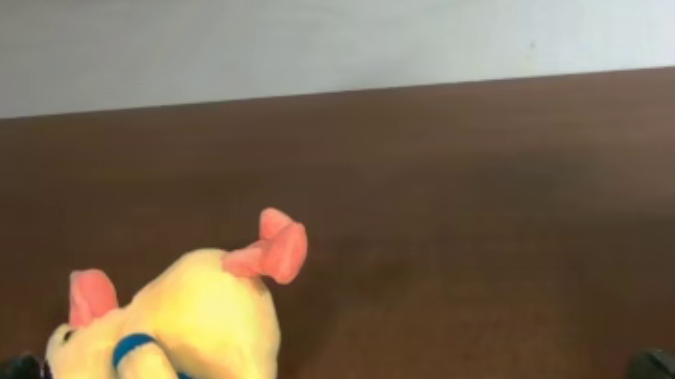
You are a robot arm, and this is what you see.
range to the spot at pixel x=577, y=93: 56 centimeters
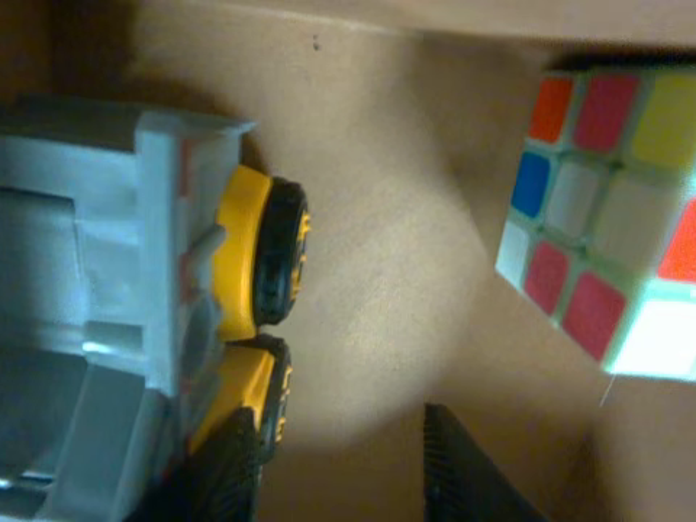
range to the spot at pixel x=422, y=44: 12 centimeters
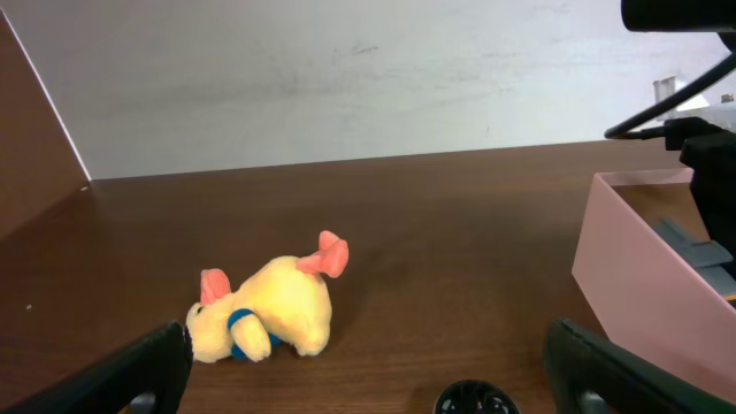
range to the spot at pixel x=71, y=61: 57 centimeters
